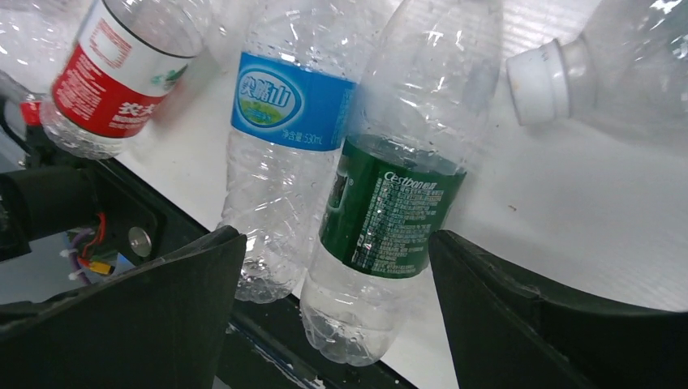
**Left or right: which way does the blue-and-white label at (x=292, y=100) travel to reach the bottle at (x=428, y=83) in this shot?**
right

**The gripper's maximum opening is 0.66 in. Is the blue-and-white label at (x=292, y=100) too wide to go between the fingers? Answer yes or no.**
yes

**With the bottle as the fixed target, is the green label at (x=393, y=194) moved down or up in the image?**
up

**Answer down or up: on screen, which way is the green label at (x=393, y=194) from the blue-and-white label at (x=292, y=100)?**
down

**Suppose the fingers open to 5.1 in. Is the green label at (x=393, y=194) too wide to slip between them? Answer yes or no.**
no

